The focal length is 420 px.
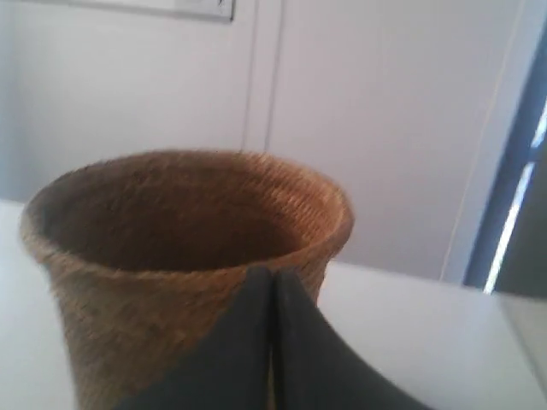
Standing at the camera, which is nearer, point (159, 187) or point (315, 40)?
point (159, 187)

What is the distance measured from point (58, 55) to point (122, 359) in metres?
0.944

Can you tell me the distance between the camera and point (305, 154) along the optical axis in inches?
37.70

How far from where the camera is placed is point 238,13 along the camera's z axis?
878 millimetres

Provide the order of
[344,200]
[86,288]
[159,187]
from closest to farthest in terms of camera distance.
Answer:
[86,288] → [344,200] → [159,187]

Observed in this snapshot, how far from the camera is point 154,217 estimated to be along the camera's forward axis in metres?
0.439

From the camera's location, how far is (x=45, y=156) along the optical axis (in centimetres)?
113.8

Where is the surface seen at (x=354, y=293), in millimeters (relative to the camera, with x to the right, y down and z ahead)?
(127, 167, 657)

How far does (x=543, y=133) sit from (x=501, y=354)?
0.483 metres

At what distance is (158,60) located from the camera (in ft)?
3.146

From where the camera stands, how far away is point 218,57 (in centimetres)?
92.3

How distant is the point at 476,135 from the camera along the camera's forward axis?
862 mm

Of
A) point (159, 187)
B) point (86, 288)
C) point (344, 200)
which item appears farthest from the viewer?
point (159, 187)

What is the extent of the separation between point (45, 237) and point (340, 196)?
22.1 cm

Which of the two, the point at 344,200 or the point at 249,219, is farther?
the point at 249,219

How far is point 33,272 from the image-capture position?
644mm

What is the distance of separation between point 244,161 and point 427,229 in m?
0.651

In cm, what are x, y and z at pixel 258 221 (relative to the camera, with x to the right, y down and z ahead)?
(-1.5, 3.8, 44.9)

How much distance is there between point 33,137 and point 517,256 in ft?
3.933

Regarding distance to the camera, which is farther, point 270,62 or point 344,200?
point 270,62

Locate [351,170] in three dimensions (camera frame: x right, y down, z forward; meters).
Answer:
(0.178, -0.036, 0.947)

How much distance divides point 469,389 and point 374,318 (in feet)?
0.480

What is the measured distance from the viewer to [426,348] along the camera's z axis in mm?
552
